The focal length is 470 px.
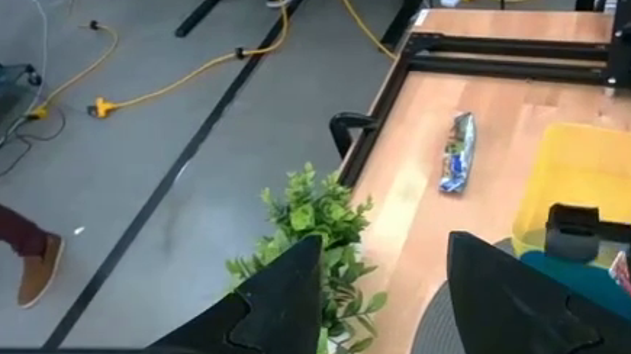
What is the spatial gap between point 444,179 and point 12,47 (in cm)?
394.7

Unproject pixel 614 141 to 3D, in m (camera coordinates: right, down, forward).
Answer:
(0.361, -0.043, 0.543)

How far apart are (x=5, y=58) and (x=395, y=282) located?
3.876m

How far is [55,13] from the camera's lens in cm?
378.9

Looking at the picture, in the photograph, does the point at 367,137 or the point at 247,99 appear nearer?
the point at 367,137

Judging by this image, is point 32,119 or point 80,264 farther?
point 32,119

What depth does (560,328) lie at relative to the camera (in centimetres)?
6.1

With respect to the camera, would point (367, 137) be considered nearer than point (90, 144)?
Yes

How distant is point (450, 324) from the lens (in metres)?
0.515

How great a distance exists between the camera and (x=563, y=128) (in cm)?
56.4

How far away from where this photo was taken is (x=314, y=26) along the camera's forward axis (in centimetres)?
259.9

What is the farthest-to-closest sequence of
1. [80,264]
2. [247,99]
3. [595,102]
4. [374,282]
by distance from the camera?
[247,99]
[80,264]
[595,102]
[374,282]

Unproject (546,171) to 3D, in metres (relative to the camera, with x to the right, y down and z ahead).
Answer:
(0.302, -0.007, 0.595)

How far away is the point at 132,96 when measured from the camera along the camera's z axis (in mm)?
2671

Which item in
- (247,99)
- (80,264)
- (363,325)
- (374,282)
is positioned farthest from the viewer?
(247,99)

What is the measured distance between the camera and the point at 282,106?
7.303 feet

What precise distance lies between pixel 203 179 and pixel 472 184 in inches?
62.61

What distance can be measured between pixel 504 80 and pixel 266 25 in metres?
2.240

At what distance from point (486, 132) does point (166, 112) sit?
2.080 metres

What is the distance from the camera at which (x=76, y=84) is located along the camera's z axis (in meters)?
2.947

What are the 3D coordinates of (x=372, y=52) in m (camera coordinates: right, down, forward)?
(0.282, -0.612, 2.301)

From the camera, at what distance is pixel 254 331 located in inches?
2.49

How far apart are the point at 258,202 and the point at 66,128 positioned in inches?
56.97
